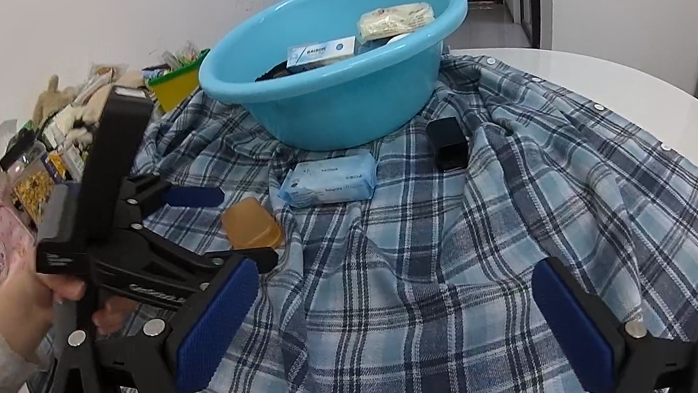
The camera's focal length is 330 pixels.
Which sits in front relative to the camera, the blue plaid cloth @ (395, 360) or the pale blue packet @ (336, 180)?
The blue plaid cloth.
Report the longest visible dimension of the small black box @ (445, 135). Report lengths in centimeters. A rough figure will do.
5cm.
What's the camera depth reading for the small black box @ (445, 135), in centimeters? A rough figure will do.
28cm.
